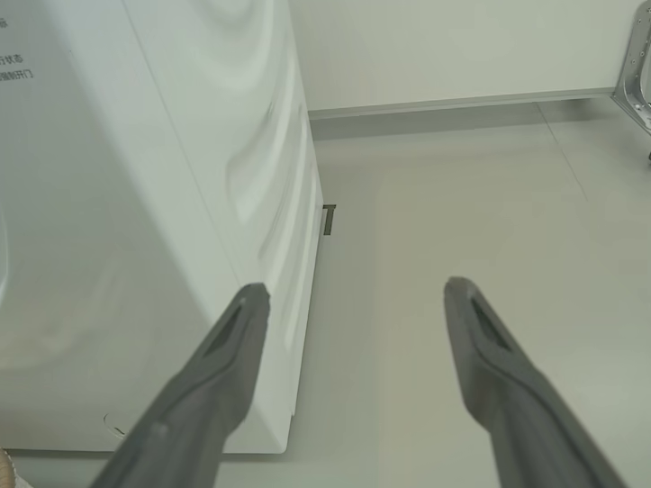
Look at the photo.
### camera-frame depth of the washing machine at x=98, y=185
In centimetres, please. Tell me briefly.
22.9 cm from the camera.

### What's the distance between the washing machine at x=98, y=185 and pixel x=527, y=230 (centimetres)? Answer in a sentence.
It comes to 61.6 cm.

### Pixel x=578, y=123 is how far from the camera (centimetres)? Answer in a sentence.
Pixel x=578, y=123 sits about 83.5 cm away.

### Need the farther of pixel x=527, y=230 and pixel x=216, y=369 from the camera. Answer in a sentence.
It would be pixel x=527, y=230.

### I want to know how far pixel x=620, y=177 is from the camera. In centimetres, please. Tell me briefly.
71.5 cm, roughly.

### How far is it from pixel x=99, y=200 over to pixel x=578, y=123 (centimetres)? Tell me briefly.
Somewhere around 89.7 cm.

